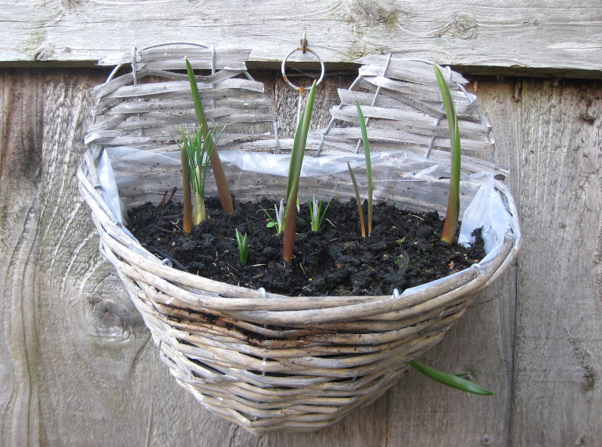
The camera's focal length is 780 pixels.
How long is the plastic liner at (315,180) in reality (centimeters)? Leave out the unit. 36
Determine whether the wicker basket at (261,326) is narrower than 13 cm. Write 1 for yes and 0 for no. 0
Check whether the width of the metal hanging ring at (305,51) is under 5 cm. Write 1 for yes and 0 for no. 1
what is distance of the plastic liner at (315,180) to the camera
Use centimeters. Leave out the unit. 70
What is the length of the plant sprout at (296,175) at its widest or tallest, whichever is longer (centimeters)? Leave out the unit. 13
